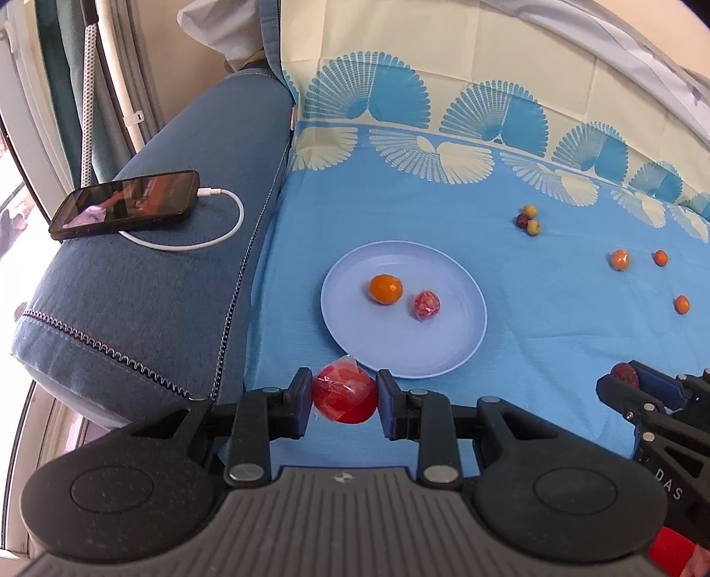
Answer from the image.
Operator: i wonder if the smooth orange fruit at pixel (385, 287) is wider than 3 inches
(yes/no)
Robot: no
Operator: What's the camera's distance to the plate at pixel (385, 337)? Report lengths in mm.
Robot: 378 millimeters
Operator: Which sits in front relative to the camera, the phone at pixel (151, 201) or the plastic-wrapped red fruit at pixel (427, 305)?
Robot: the phone
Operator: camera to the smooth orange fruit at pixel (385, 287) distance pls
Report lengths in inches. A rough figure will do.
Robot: 15 inches
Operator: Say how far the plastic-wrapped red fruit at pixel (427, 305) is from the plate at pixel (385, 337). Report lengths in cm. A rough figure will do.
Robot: 6 centimeters
